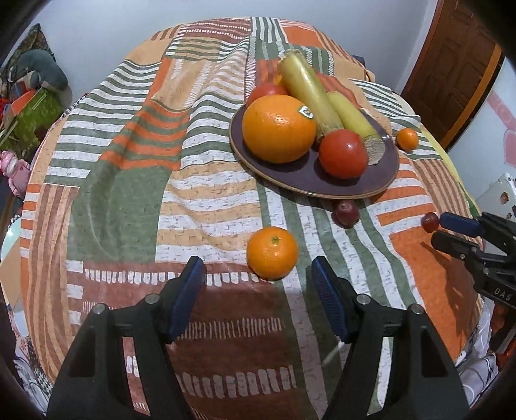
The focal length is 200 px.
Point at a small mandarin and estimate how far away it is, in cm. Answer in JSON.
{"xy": [272, 253], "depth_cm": 11.8}
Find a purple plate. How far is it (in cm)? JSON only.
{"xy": [290, 181], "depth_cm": 15.9}
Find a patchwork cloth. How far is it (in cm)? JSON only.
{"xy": [129, 181], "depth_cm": 15.9}
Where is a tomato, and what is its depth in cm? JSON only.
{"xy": [343, 154], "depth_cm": 14.4}
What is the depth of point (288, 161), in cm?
16.5
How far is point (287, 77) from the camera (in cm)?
17.5
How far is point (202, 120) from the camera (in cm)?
19.8
